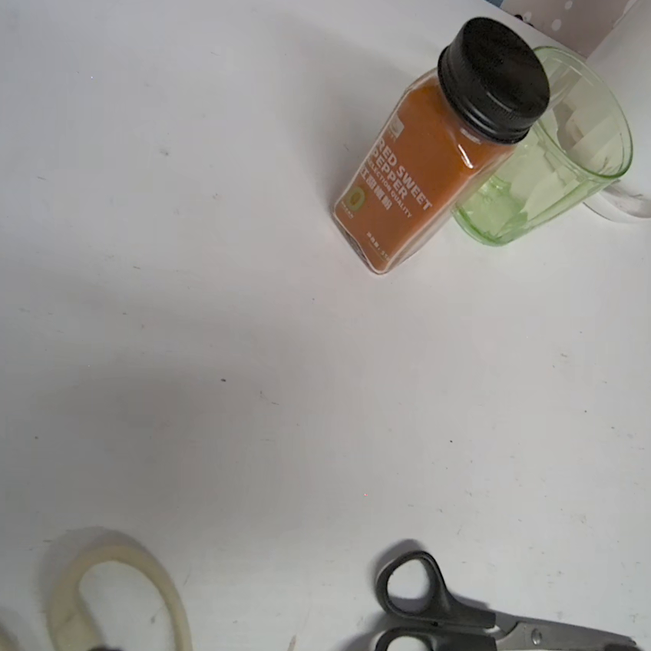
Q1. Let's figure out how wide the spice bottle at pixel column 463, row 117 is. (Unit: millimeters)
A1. About 44 millimeters across.

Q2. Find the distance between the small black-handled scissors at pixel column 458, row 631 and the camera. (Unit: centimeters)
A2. 22.8 centimeters from the camera.

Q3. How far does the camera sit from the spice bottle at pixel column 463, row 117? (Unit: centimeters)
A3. 19.0 centimeters or so.

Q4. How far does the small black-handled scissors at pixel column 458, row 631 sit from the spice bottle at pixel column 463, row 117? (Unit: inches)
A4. I'd say 7.8 inches.

